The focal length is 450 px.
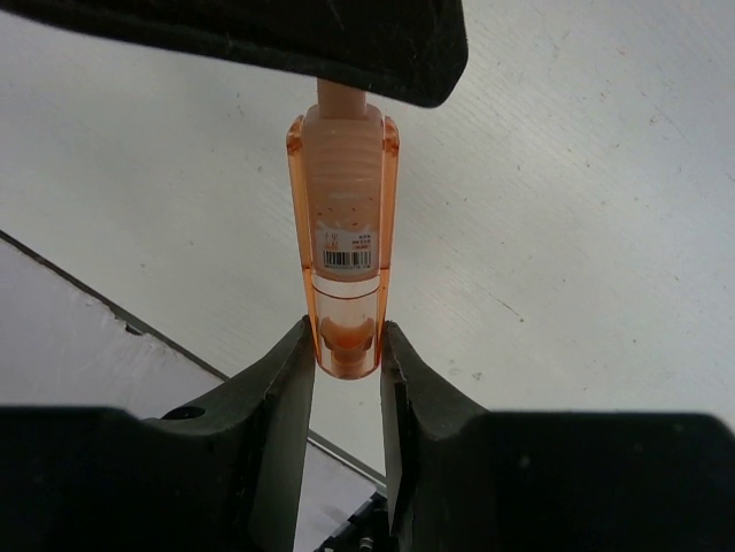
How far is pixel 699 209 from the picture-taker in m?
0.253

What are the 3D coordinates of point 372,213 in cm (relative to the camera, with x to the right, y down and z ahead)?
(0.1, -1.8, 11.5)

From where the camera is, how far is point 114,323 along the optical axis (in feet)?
0.995

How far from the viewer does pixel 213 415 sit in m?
0.072

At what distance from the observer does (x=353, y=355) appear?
138 mm

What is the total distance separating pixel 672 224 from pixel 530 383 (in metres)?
0.128

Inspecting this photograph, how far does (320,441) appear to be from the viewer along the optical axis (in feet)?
1.071

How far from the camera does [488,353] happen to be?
0.962 ft

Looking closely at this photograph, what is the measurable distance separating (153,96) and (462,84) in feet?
0.568

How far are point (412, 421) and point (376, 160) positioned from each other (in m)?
0.065

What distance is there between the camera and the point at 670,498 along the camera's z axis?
30 mm

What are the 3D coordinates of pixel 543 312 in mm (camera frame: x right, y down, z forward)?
(110, 18, 281)

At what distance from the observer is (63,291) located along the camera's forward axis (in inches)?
11.69

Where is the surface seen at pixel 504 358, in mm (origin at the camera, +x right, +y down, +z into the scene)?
(89, 49, 293)

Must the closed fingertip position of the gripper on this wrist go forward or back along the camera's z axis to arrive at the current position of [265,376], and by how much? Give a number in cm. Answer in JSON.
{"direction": "back", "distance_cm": 5.4}

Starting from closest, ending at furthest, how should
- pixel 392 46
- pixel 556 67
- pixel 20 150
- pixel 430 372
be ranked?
pixel 392 46
pixel 430 372
pixel 556 67
pixel 20 150

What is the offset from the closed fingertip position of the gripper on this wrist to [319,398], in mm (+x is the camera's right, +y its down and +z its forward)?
(-27, 64, 164)

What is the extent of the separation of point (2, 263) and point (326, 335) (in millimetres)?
278

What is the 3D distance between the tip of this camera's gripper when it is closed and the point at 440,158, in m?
0.144

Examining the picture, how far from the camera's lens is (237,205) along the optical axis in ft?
0.890

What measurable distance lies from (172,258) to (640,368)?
31.0cm

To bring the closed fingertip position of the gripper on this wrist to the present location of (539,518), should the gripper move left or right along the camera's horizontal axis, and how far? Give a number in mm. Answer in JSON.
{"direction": "right", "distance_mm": 18}

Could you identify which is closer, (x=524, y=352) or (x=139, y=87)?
(x=139, y=87)

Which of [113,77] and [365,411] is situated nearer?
[113,77]

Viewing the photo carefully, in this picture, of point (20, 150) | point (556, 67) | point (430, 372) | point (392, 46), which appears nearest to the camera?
point (392, 46)

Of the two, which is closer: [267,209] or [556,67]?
[556,67]

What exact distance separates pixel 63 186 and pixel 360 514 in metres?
0.309
